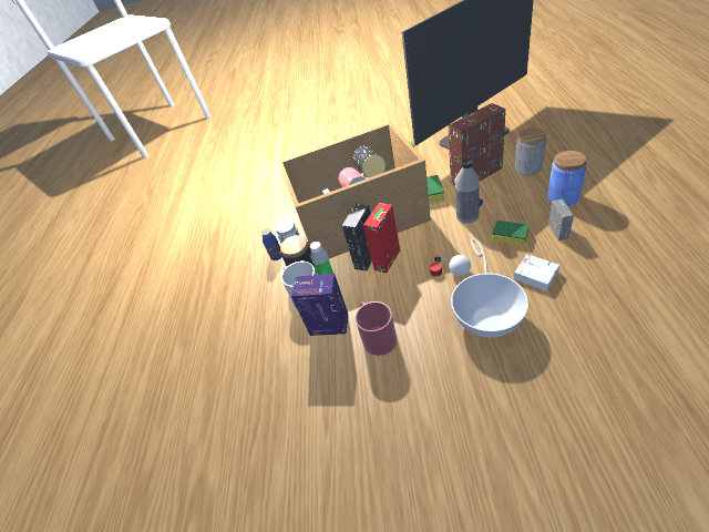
camera proximity the bottle seen at (466, 193) vs the spot at pixel (444, 122)	the bottle seen at (466, 193)
the box seen at (478, 141) z distance from camera	131 centimetres
viewer distance to the jar seen at (530, 151)	133 centimetres
